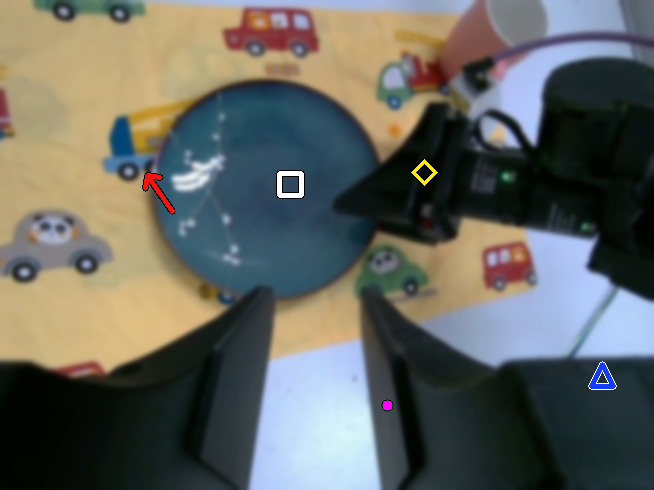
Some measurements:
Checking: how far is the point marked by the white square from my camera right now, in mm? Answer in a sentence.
The distance from the camera to the point marked by the white square is 407 mm.
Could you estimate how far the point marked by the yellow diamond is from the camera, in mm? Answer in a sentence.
The scene depth at the point marked by the yellow diamond is 316 mm.
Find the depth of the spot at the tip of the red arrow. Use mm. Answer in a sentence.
Measured from the camera, the spot at the tip of the red arrow is 368 mm away.
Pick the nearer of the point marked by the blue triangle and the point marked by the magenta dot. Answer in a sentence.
Measured from the camera, the closer of the point marked by the blue triangle and the point marked by the magenta dot is the point marked by the blue triangle.
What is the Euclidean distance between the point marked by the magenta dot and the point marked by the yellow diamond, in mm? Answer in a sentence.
Between the point marked by the magenta dot and the point marked by the yellow diamond, the distance is 258 mm.
